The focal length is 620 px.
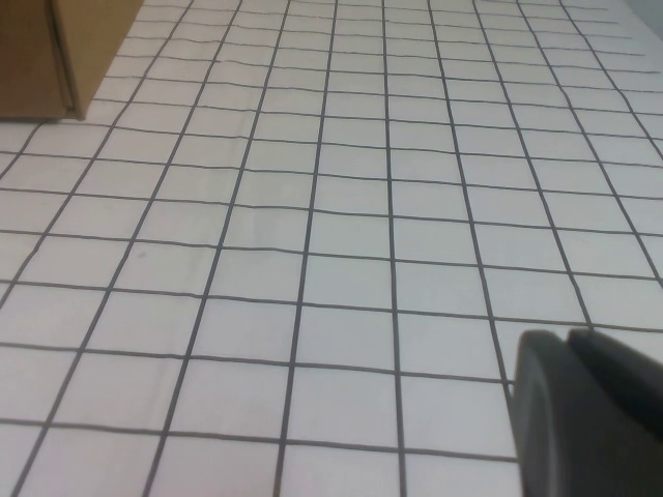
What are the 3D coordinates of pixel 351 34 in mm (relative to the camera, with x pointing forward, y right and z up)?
(578, 26, 204)

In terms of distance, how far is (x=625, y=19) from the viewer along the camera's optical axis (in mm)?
635

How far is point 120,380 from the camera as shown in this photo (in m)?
0.273

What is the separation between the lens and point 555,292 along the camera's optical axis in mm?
325

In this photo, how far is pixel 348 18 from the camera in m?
0.610

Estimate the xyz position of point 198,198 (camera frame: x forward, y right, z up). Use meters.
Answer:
(0.376, -0.075, 0.035)

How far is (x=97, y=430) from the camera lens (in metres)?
0.254

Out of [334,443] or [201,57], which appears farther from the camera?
[201,57]

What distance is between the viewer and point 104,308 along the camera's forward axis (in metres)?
0.305

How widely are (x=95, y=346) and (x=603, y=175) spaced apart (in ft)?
1.071

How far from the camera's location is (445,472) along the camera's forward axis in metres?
0.244

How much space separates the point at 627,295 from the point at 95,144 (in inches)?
13.17

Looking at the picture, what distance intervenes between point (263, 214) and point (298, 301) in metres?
0.075

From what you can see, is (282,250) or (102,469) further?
(282,250)

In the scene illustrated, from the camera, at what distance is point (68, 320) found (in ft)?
0.979

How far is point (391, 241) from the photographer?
1.154ft

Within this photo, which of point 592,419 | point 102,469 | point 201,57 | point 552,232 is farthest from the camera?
point 201,57

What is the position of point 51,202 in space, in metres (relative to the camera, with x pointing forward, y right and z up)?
(0.368, -0.159, 0.031)

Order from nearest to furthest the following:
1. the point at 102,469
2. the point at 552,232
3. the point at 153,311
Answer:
the point at 102,469 → the point at 153,311 → the point at 552,232

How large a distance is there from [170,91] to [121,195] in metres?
0.136

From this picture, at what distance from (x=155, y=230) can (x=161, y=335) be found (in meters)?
0.081

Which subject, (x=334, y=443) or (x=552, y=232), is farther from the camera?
(x=552, y=232)

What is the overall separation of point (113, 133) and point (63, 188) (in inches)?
2.68
